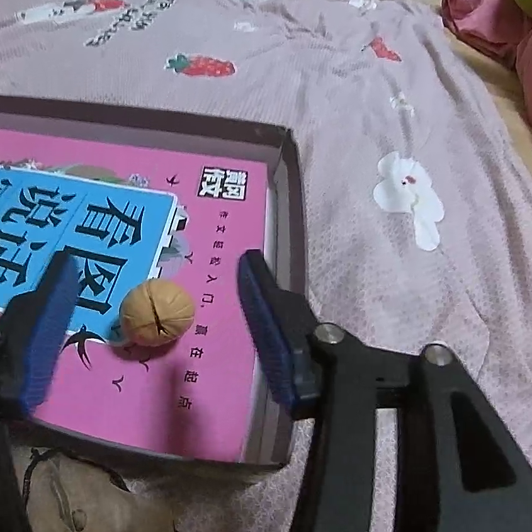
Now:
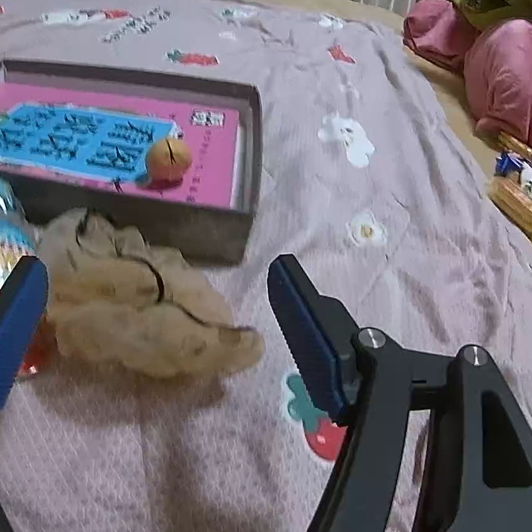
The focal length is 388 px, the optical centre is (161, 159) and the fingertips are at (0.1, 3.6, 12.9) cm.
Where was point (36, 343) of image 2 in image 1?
out of view
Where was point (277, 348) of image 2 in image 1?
out of view
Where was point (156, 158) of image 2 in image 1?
[133, 321]
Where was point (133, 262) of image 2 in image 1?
out of view
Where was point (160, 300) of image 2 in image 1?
out of view
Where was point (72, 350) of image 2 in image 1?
out of view
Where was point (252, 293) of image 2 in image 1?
out of view
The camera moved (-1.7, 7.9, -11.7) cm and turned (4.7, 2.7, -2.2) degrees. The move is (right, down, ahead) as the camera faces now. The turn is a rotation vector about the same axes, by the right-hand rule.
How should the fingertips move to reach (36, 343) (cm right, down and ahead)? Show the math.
Match in image 1: out of view, so can't triangulate
Depth by eye ≈ 15.3 cm
Right of the camera ≈ -5.6 cm
Down from the camera ≈ 8.2 cm
Offset = (right, down, depth) - fingertips = (-5.6, 8.2, 15.3) - (0.1, 3.6, 12.9) = (-5.7, 4.6, 2.4) cm
Would the fingertips close on that exact spot? no
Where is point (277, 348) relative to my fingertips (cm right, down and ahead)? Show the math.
Match in image 1: out of view, so can't triangulate
Depth by eye ≈ 16.4 cm
Right of the camera ≈ 5.6 cm
Down from the camera ≈ 9.0 cm
Offset = (right, down, depth) - fingertips = (5.6, 9.0, 16.4) - (0.1, 3.6, 12.9) = (5.5, 5.4, 3.5) cm
Would the fingertips close on that exact spot? no
